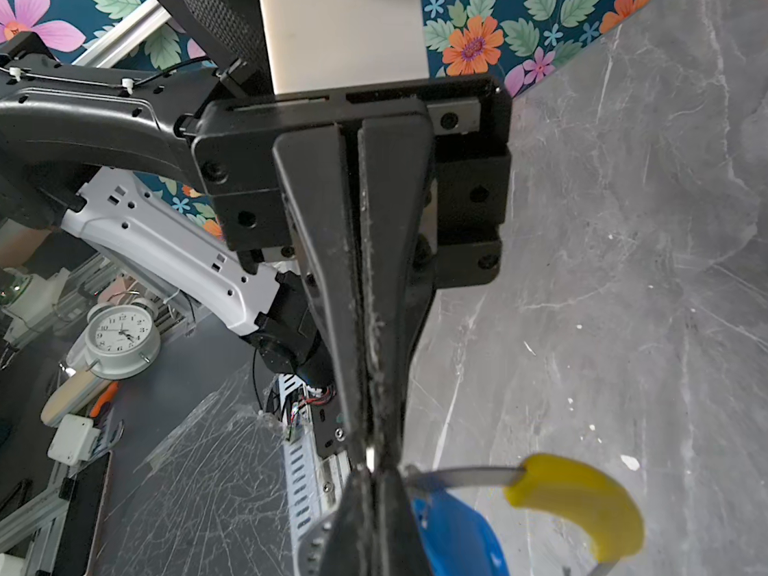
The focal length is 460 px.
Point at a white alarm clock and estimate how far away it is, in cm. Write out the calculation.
Location: (123, 340)
Edges: (114, 305), (127, 377)
Size in pixels = sqrt((127 - 114)^2 + (377 - 305)^2) = 73 px
True size: about 11.8 cm
Distance from the camera = focal length * true size / size in pixels = 460 * 11.8 / 73 = 74.4 cm
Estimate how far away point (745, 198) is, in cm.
43.8
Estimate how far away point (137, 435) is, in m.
0.697
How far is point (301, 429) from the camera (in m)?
0.540
